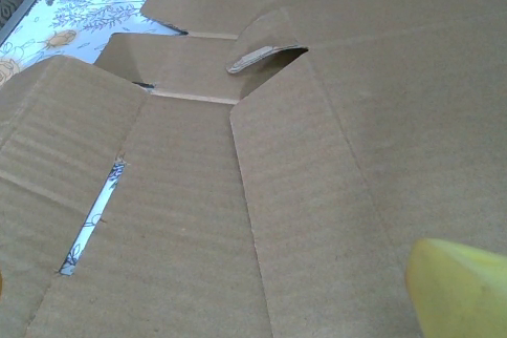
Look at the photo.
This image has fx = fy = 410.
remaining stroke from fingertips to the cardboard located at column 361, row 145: 8.3 cm
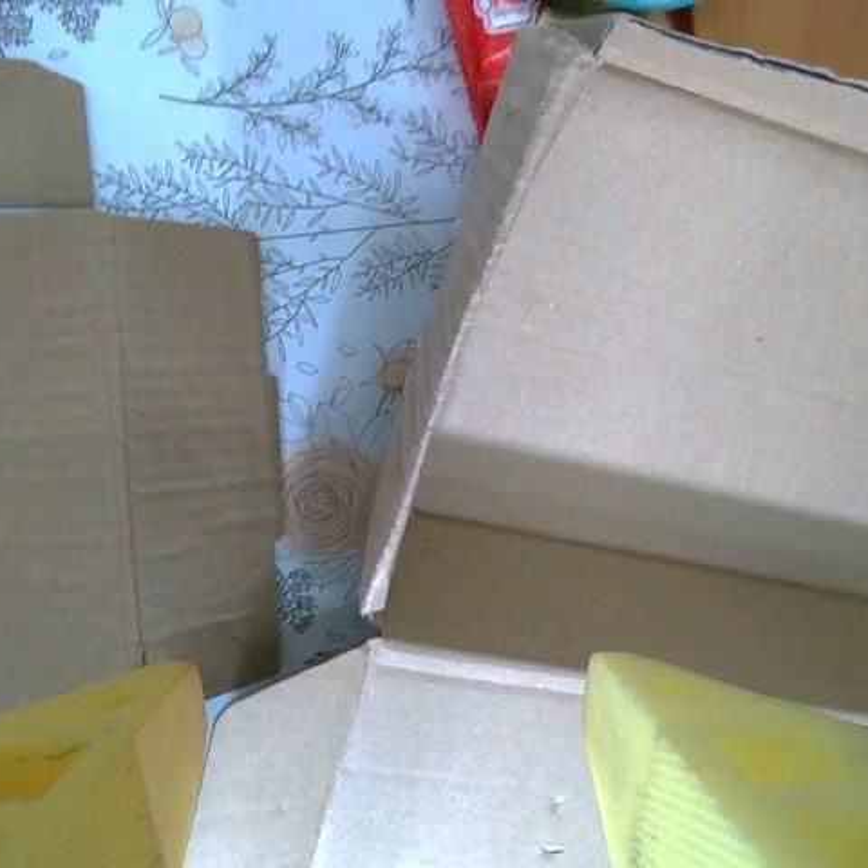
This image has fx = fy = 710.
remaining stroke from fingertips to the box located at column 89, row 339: 13.0 cm
